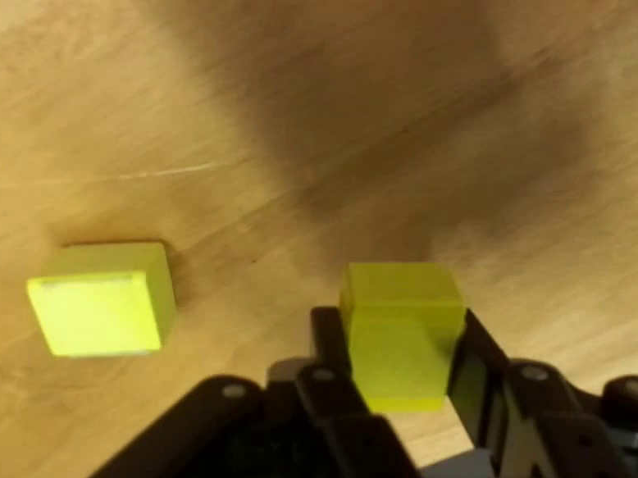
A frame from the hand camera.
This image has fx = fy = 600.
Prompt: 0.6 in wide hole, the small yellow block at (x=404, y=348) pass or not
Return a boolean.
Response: false

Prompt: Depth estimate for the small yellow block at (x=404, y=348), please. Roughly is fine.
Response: 15 cm

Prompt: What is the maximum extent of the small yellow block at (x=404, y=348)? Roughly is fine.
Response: 4 cm

